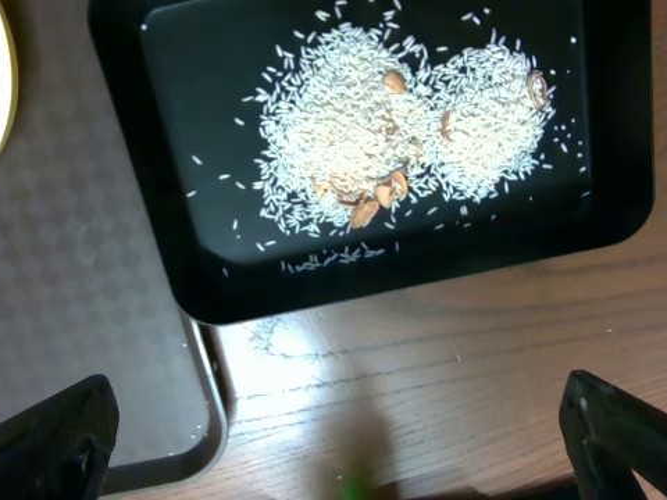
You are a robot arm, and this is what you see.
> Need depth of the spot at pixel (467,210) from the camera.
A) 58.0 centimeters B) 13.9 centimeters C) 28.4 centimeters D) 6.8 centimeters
C) 28.4 centimeters
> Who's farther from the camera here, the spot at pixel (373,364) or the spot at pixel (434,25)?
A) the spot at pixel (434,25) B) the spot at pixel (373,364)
B) the spot at pixel (373,364)
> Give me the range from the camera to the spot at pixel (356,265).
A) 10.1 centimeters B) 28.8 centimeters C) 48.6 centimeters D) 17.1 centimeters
B) 28.8 centimeters
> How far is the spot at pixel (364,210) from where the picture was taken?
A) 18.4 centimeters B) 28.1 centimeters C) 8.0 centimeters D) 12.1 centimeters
B) 28.1 centimeters
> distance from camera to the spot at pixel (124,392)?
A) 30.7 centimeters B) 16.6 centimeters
A) 30.7 centimeters
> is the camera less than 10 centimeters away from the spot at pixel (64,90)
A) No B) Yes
A) No
